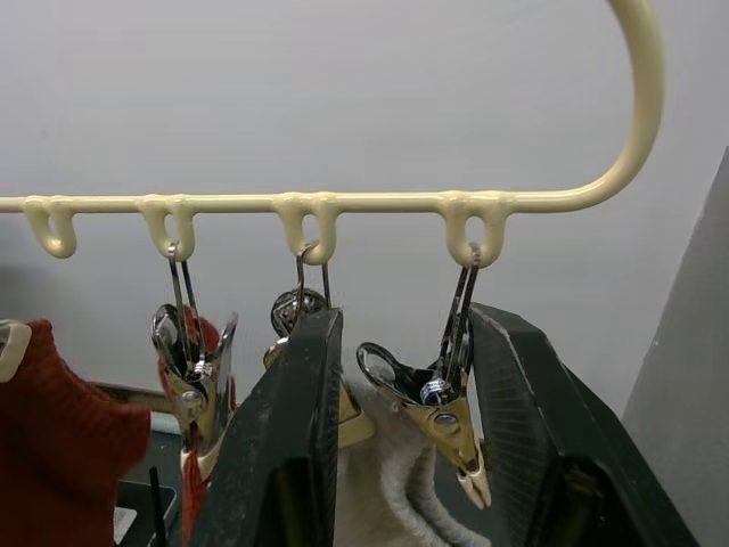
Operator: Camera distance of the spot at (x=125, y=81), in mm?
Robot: Roughly 803 millimetres.
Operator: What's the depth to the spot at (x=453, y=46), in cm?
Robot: Roughly 69.7 centimetres from the viewpoint.
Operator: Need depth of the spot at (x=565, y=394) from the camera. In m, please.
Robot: 0.067 metres, roughly.
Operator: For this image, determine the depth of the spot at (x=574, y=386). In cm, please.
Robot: Estimated at 6.8 centimetres.
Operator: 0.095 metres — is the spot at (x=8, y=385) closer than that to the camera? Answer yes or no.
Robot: No.
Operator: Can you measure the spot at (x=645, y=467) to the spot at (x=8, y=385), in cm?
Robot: Estimated: 21.0 centimetres.
